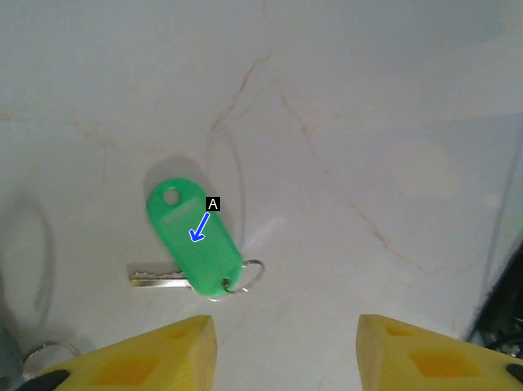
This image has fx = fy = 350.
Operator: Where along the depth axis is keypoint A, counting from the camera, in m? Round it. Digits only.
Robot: 0.13
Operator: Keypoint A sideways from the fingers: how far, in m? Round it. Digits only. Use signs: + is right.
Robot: -0.03
